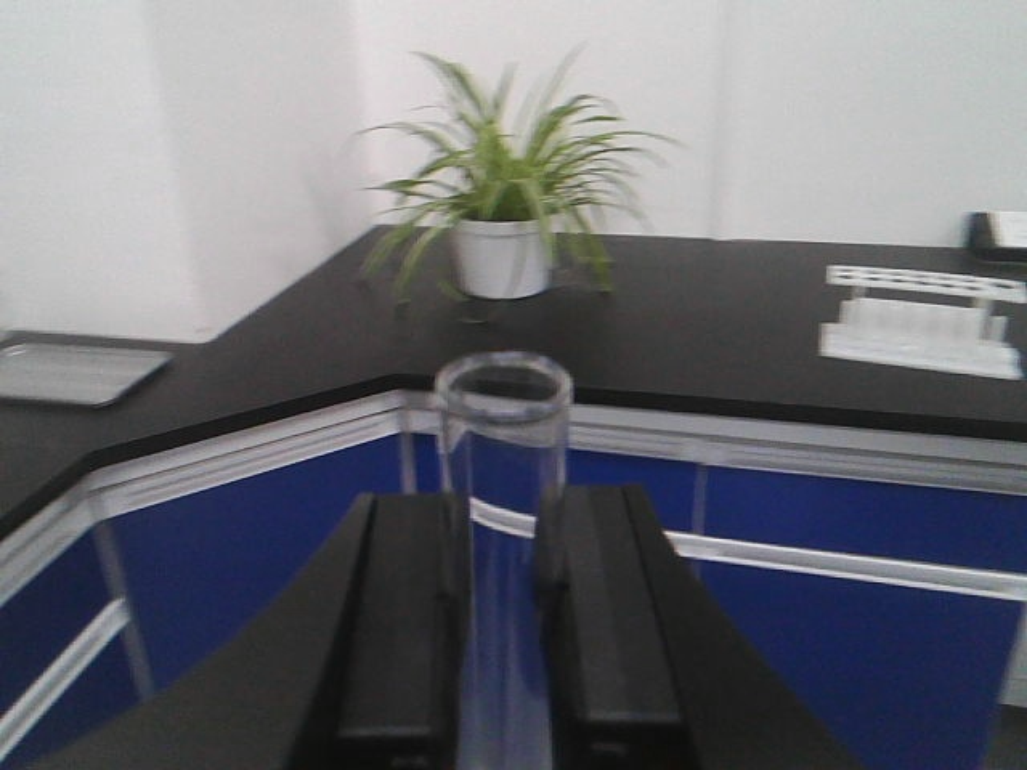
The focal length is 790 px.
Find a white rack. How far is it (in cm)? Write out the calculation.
Position in the image: (901, 332)
Edge pixels: (840, 311), (1004, 328)
Apparent size = sqrt((1004 - 840)^2 + (328 - 311)^2) = 165 px
Real size ≈ 20.8 cm
Distance from the camera = focal length * real size / apparent size = 790 * 20.8 / 165 = 99.6 cm
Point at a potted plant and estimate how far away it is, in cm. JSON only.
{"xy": [522, 193], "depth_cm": 117.9}
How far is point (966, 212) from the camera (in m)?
1.468
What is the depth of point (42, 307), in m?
1.119
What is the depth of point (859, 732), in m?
1.100
